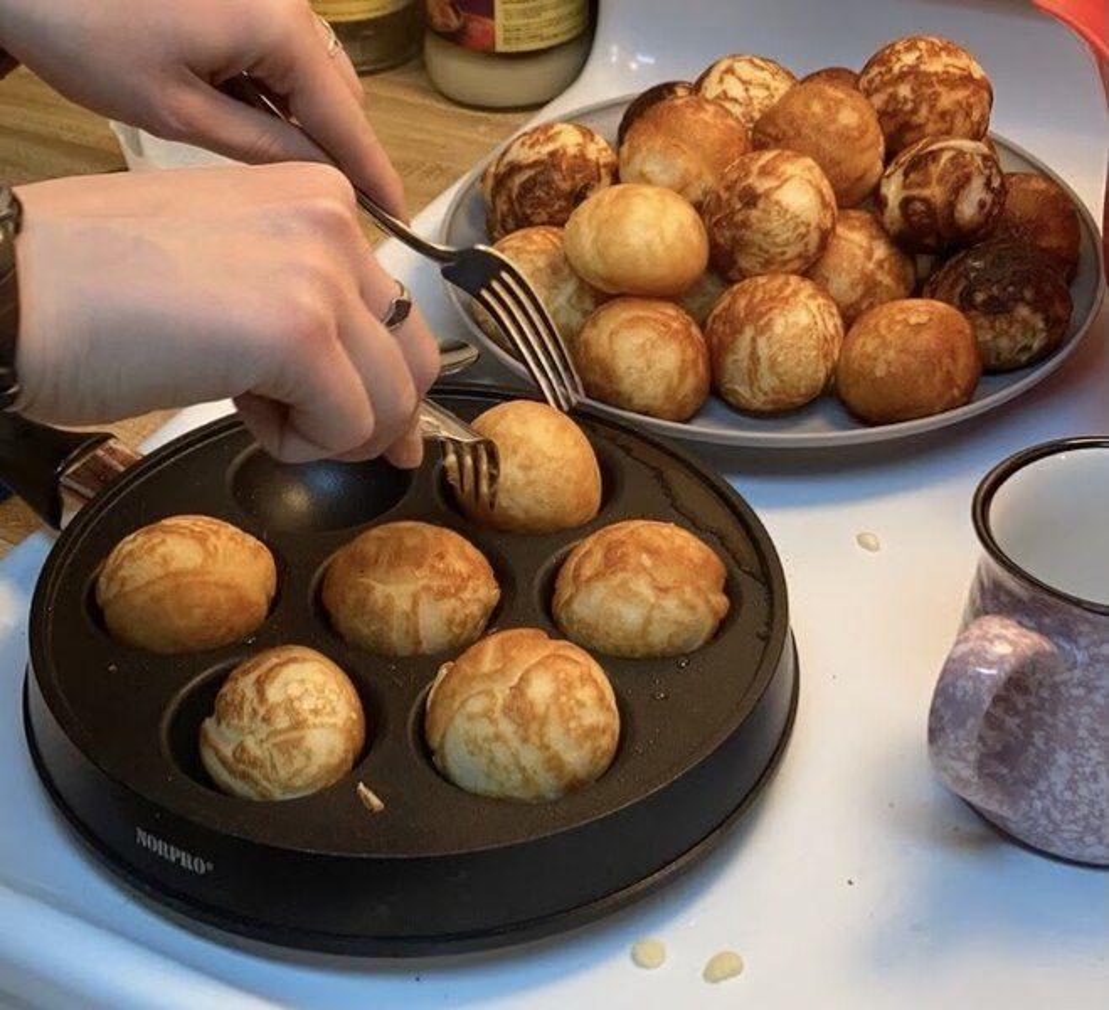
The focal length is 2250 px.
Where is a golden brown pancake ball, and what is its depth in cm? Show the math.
Position in the image: (522, 717)
Edge pixels: (424, 717), (618, 717)
Size in the image = 618 − 424 = 194 px
Physical size ≈ 5.3 cm
Distance from the camera = focal length × physical size / size in the image = 2250 × 5.3 / 194 = 61.5 cm
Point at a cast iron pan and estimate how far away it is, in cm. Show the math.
Position in the image: (424, 818)
Edge pixels: (27, 711), (788, 717)
Size in the image = √((788 − 27)² + (717 − 711)²) = 761 px
Physical size ≈ 21.0 cm
Distance from the camera = focal length × physical size / size in the image = 2250 × 21.0 / 761 = 62.1 cm
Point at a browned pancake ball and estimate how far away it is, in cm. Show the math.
Position in the image: (185, 584)
Edge pixels: (96, 596), (276, 574)
Size in the image = √((276 − 96)² + (596 − 574)²) = 181 px
Physical size ≈ 5.3 cm
Distance from the camera = focal length × physical size / size in the image = 2250 × 5.3 / 181 = 65.9 cm
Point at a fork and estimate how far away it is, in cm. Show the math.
Position in the image: (473, 281)
Edge pixels: (238, 76), (584, 393)
Size in the image = √((584 − 238)² + (393 − 76)²) = 469 px
Physical size ≈ 15.6 cm
Distance from the camera = focal length × physical size / size in the image = 2250 × 15.6 / 469 = 74.8 cm
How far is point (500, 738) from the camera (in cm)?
61.0
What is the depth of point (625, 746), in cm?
62.5
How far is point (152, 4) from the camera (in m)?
0.656
